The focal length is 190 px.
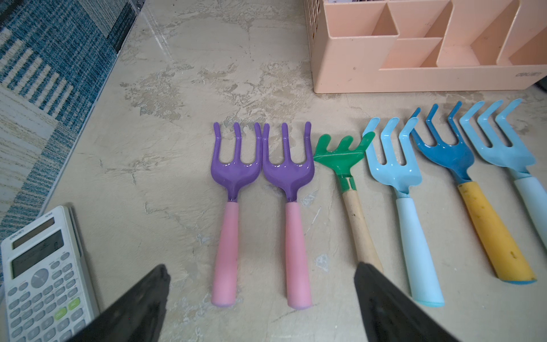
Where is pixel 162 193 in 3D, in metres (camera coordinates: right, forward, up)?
(-0.143, 0.267, -0.035)

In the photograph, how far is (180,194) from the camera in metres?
0.26

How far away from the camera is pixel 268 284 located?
21.7cm

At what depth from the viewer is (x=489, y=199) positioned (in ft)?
0.79

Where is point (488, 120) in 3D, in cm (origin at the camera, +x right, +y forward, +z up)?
(32.9, 28.2, 6.4)

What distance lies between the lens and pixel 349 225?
0.24 metres

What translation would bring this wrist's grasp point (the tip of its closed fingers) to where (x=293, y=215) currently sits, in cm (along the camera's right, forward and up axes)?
(3.2, 13.3, -0.4)

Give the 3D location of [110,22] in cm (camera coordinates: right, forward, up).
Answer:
(-35.9, 44.1, 31.1)

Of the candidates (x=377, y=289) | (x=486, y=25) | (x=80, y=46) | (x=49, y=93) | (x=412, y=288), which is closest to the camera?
(x=377, y=289)

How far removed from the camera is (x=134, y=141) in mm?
303

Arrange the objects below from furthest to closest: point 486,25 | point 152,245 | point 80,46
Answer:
point 80,46 > point 486,25 > point 152,245

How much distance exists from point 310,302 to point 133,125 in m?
0.35

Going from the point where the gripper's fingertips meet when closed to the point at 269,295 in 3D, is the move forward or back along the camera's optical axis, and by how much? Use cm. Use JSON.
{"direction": "forward", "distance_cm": 11.7}

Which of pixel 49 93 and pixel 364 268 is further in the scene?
pixel 49 93

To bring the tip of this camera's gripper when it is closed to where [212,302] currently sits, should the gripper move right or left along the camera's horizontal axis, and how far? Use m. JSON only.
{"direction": "left", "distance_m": 0.054}

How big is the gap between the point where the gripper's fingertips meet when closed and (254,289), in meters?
0.14

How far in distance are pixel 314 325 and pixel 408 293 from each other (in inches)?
4.24

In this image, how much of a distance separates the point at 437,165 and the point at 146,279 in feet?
1.13

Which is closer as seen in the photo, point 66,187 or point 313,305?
point 313,305

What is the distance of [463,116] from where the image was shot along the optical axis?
28.0 cm

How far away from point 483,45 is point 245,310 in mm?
469

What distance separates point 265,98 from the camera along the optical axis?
323 mm

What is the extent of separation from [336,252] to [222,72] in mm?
330

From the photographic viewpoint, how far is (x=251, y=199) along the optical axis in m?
0.26

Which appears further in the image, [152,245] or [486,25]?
[486,25]

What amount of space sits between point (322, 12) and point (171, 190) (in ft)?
1.02

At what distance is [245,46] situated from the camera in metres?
0.38
